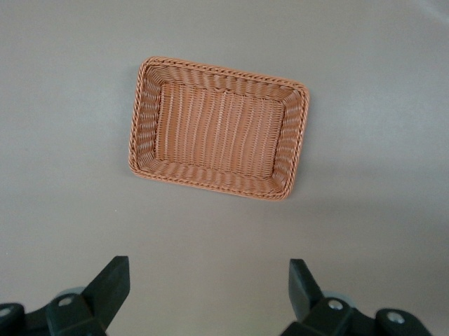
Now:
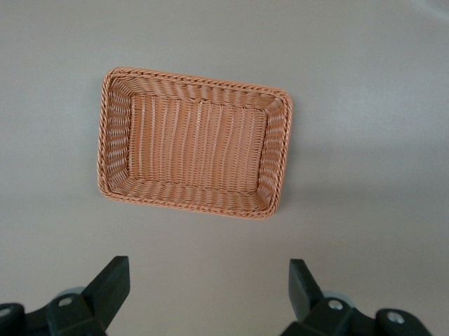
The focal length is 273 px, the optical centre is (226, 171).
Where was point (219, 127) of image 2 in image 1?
[240, 116]
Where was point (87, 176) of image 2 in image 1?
[116, 156]
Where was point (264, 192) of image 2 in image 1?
[279, 177]
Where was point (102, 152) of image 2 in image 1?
[134, 133]
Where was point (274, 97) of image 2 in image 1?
[293, 89]
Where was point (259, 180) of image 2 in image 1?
[275, 166]
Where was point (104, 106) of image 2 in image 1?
[138, 90]
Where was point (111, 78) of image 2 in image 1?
[147, 66]
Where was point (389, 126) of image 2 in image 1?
[396, 121]
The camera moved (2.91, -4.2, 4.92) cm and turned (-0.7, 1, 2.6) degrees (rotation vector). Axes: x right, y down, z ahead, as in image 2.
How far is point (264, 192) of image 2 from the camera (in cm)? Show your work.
Match in image 1: (279, 177)
Lens distortion: small
With the camera's turn undone = (279, 177) rotated by (0.7, -1, -2.6) degrees = (274, 171)
Disparity in y = 171 - 192 = -21 px
Pixels from centre = 171 - 171 = 0 px
Depth = (focal length × move down - pixels from centre × move ahead) / disparity = (273 × (-4.2) - 0 × 4.92) / (-21) = (-1146.6 - 0) / (-21) = -1146.6 / (-21) = 54.6 cm
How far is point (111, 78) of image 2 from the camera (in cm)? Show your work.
Match in image 1: (147, 66)
Lens distortion: small
With the camera's turn undone = (147, 66) rotated by (0.7, -1, -2.6) degrees = (137, 65)
Disparity in x = 137 - 111 = 26 px
Pixels from centre = 137 - 226 = -89 px
Depth = (focal length × move right - pixels from centre × move ahead) / disparity = (273 × 2.91 - (-89) × 4.92) / 26 = (794.43 - (-437.88)) / 26 = 1232.31 / 26 = 47.4 cm
